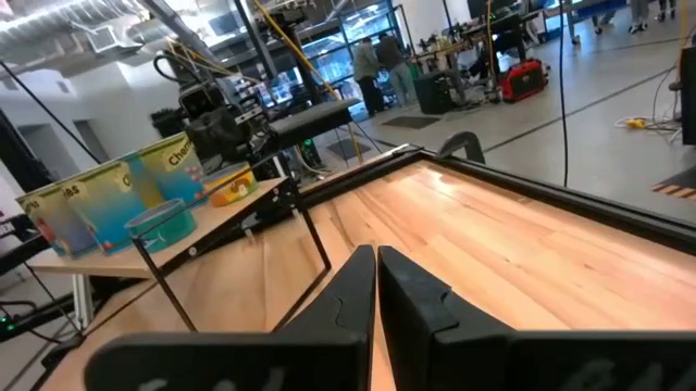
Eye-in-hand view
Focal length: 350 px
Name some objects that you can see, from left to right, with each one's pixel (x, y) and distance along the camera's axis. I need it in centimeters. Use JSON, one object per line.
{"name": "yellow container", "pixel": [48, 209], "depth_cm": 42.9}
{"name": "yellow container", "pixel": [104, 198], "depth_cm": 39.5}
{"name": "teal plastic cup", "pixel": [173, 222], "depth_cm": 36.2}
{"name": "black floor mat", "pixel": [412, 123], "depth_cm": 524.3}
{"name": "black storage bin", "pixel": [432, 89], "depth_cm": 516.5}
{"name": "red tool box", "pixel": [524, 79], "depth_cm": 424.9}
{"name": "black floor mat", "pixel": [683, 185], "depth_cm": 174.8}

